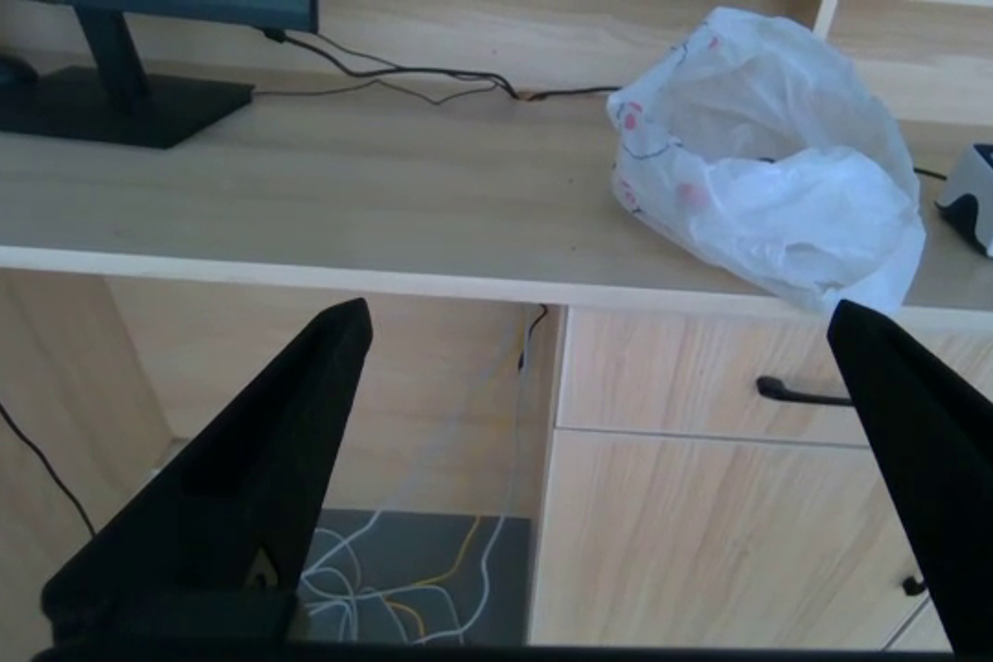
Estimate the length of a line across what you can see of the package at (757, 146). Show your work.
Physical size ≈ 24.4 cm
Edges: (645, 75), (922, 250)
Size in pixels = √((922 - 645)² + (250 - 75)²) = 328 px
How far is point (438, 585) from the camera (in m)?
1.254
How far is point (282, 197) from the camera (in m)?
0.515
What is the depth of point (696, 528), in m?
0.627
